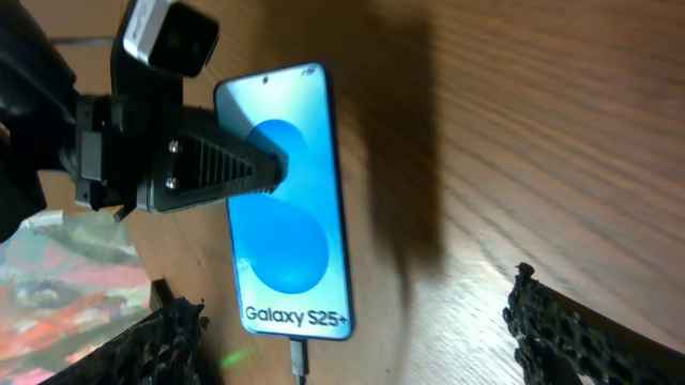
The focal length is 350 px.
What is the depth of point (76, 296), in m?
0.94
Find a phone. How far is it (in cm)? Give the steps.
Position in the image: (274, 103)
Edge pixels: (270, 72), (298, 336)
Span in pixels = sqrt((298 - 270)^2 + (336 - 72)^2) = 265 px
Real span: about 15.1 cm
Depth = focal length * real span / span in pixels = 350 * 15.1 / 265 = 19.9 cm
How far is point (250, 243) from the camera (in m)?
0.21
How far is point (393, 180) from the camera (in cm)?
23.8
